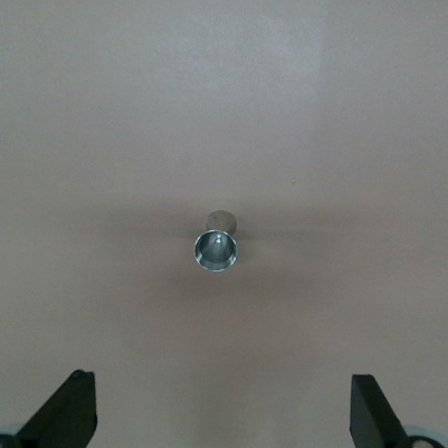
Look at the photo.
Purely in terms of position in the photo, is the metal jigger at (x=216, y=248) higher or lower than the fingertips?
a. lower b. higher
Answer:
b
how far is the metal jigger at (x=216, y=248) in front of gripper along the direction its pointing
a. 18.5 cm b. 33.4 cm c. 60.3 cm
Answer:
b
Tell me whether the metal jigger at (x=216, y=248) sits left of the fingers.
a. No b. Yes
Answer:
b
